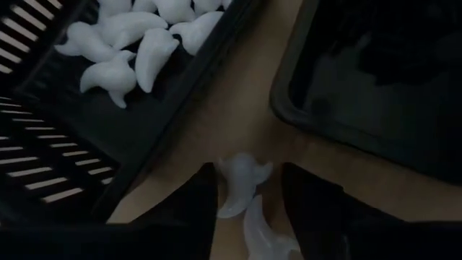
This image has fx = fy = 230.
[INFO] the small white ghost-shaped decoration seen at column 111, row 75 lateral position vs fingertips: Left by 0.062 metres
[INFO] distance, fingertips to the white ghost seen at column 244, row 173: 0.012 metres
